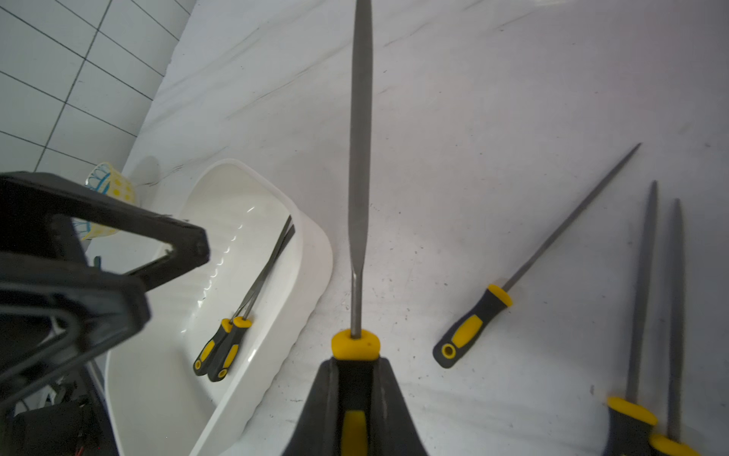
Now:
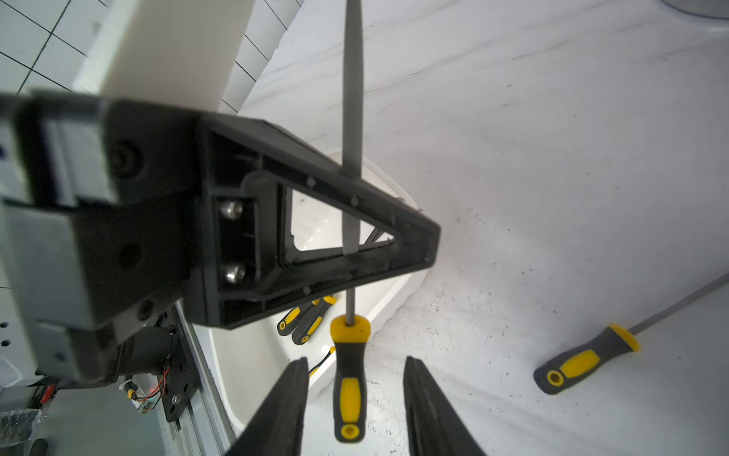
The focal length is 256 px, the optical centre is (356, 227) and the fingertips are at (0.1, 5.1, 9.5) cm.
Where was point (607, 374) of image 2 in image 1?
[492, 334]
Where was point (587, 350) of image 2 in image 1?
[471, 316]
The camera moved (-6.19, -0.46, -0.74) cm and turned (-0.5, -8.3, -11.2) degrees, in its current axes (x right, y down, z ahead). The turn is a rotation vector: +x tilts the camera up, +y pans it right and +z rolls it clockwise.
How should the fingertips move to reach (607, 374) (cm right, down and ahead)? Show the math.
Same point in image 1: (492, 334)
Lens distortion: small
With the camera's turn undone = (492, 334) rotated by (0.5, 8.3, 11.2) degrees = (517, 371)
Parallax in x = 517 - 607 = -90 px
Pixels from centre = 517 - 356 = 161 px
Depth = (focal length · move right - pixels from centre · move ahead) / parallax = (256 · (-6.19) - 161 · (-0.74)) / (-90) = (-1584.64 - (-119.14)) / (-90) = -1465.5 / (-90) = 16.3 cm
Right of the camera ≈ 16.1 cm
Down from the camera ≈ 8.8 cm
From the fingertips = (right, down, depth) - fingertips = (16.1, 8.8, 16.3) - (0.1, 5.1, 9.5) = (16.0, 3.7, 6.8) cm
Between the fingers? no
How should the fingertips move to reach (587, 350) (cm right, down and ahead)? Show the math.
Same point in image 1: (471, 316)
Lens distortion: small
With the camera's turn undone = (471, 316) rotated by (0.5, 8.3, 11.2) degrees = (497, 346)
Parallax in x = 497 - 587 = -90 px
Pixels from centre = 497 - 356 = 141 px
Depth = (focal length · move right - pixels from centre · move ahead) / parallax = (256 · (-6.19) - 141 · (-0.74)) / (-90) = (-1584.64 - (-104.34)) / (-90) = -1480.3 / (-90) = 16.4 cm
Right of the camera ≈ 14.9 cm
Down from the camera ≈ 7.4 cm
From the fingertips = (right, down, depth) - fingertips = (14.9, 7.4, 16.4) - (0.1, 5.1, 9.5) = (14.8, 2.3, 6.9) cm
Between the fingers? no
